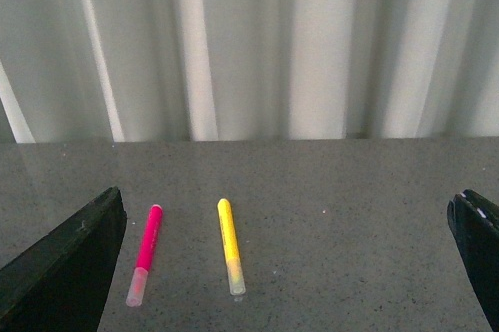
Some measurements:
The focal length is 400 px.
What lateral correction lines the TCP up with the pink pen seen at (146,249)?
12.4 cm to the left

What's the lateral misalignment of the yellow marker seen at (231,251) relative to the jaws?
2.8 cm to the left

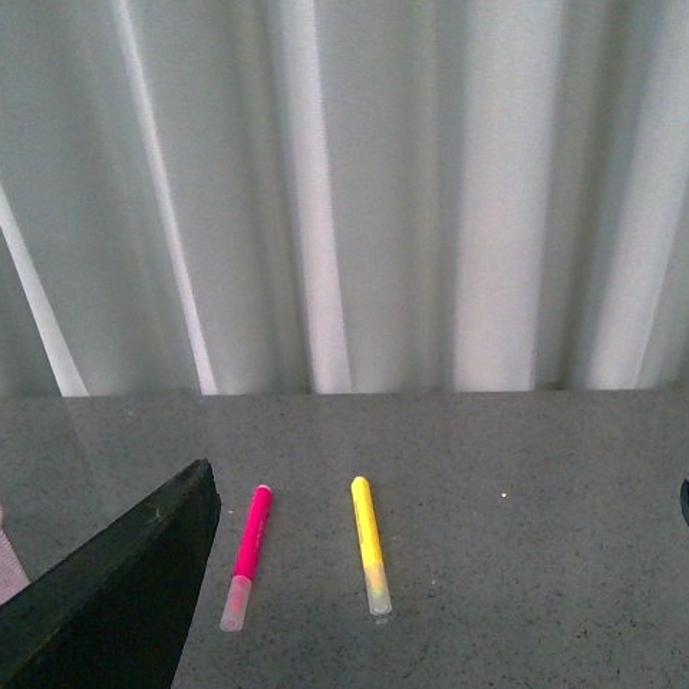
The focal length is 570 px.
What lateral correction lines the TCP up with the pink pen seen at (249,551)?
12.3 cm to the left

What's the lateral misalignment of the yellow marker seen at (371,549) relative to the jaws?
2.8 cm to the left

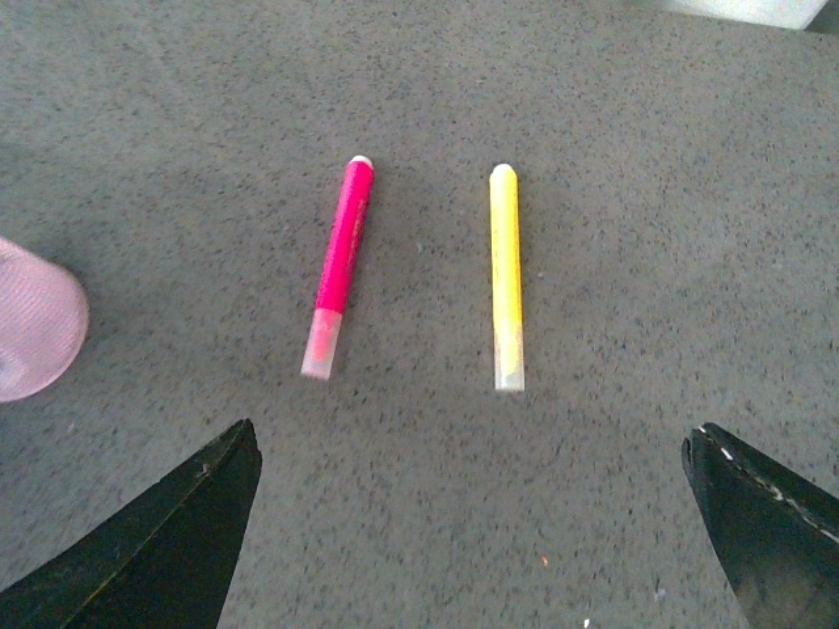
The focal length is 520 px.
What lateral correction lines the TCP up with the yellow marker seen at (502,180)?
4.0 cm to the right

What's the lateral misalignment of the pink pen seen at (348,228) relative to the jaws?
5.0 cm to the left

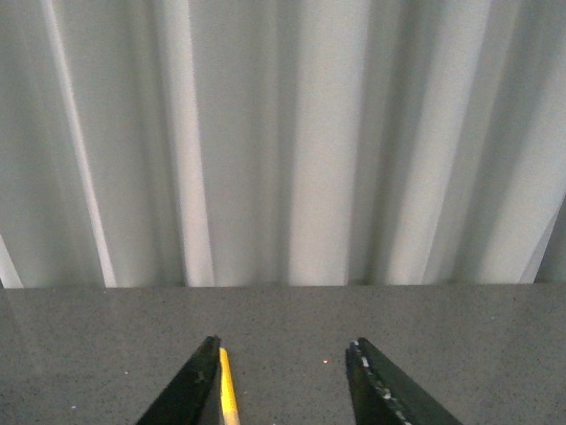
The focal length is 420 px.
What lateral correction lines the TCP up with the yellow marker seen at (229,408)?
2.3 cm to the left

